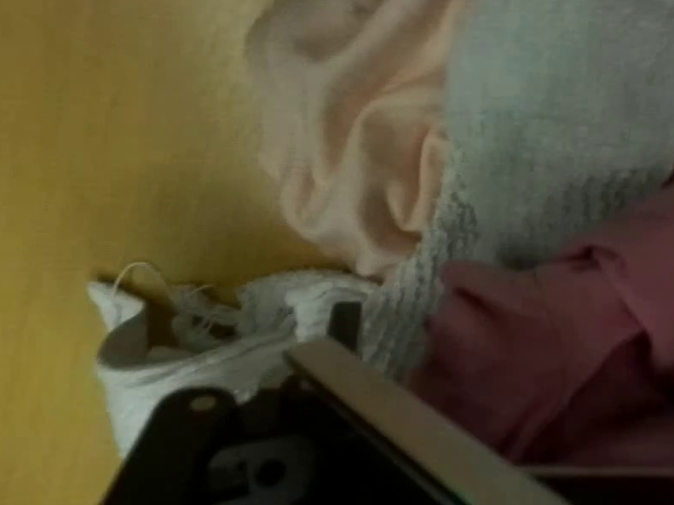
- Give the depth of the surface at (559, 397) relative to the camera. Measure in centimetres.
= 11
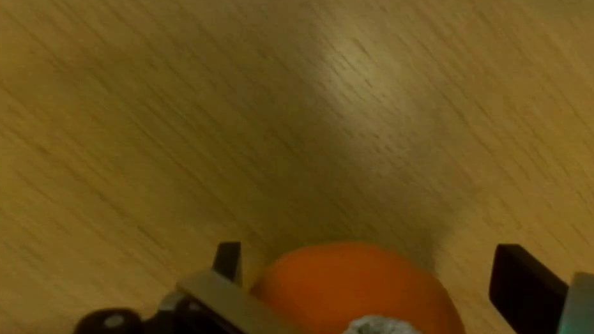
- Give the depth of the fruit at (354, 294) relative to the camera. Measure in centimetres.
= 13
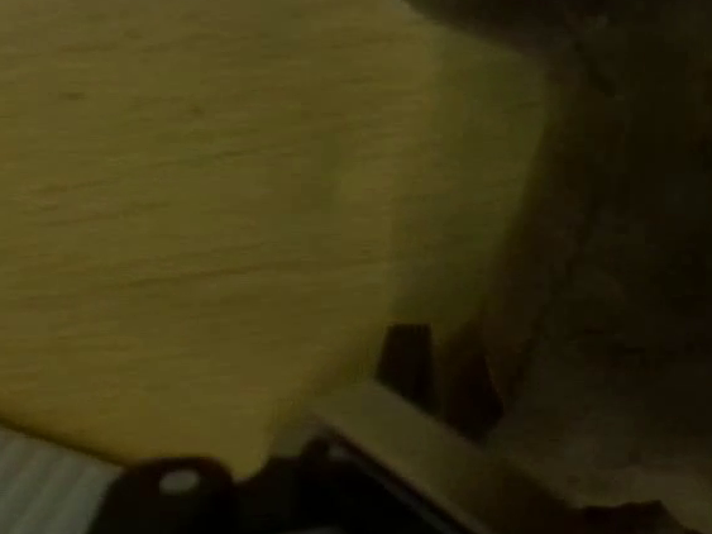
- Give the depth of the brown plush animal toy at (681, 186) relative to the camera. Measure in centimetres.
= 14
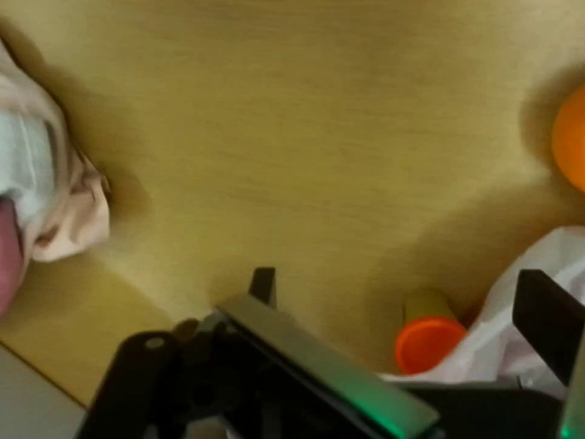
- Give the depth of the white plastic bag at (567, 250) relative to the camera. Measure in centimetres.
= 28
